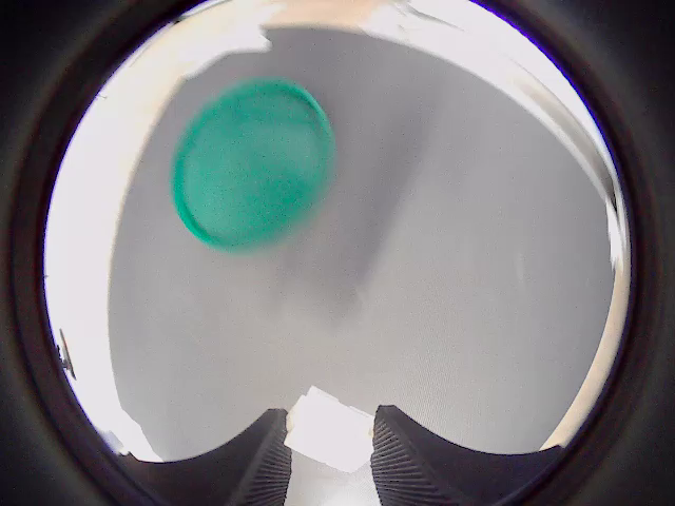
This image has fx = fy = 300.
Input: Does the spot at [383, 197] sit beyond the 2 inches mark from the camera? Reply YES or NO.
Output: YES
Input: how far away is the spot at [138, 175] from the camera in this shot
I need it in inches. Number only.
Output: 5.4
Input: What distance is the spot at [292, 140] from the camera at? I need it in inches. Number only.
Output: 4.9
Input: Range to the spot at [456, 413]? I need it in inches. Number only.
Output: 4.9
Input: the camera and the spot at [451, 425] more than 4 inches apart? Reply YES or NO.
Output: YES
